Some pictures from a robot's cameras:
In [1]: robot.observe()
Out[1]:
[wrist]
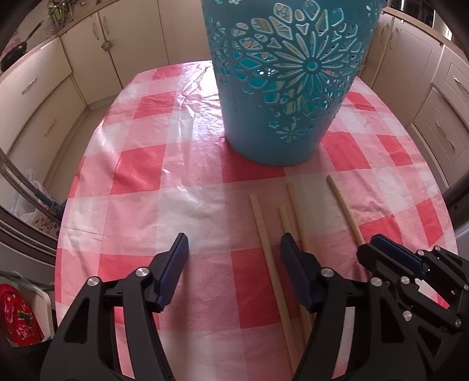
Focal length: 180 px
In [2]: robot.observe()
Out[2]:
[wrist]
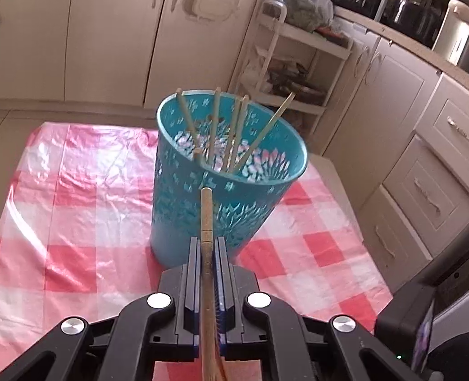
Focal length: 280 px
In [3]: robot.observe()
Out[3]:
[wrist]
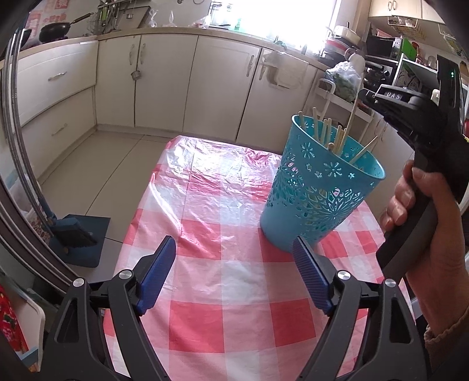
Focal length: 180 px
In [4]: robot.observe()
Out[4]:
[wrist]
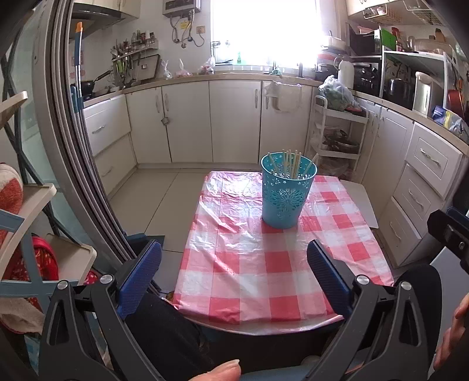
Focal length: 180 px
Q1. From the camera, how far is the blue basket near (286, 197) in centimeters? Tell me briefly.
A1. 37.2 centimeters.

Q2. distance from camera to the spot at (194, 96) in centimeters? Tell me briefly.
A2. I'd say 115.8 centimeters.

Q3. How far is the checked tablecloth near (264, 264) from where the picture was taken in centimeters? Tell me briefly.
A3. I'd say 36.0 centimeters.

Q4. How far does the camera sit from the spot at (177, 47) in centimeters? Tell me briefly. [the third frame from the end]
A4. I'd estimate 101.5 centimeters.

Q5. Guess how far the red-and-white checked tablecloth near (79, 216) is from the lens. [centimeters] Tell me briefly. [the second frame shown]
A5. Roughly 28.6 centimeters.

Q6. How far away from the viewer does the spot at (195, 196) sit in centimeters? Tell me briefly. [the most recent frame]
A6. Roughly 125.8 centimeters.

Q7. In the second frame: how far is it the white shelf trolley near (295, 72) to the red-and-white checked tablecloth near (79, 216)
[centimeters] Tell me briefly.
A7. It comes to 108.3 centimeters.

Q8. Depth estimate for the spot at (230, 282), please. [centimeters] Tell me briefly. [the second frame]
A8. It's about 9.0 centimeters away.

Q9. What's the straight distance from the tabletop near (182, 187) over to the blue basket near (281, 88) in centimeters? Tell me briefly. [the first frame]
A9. Roughly 10.8 centimeters.

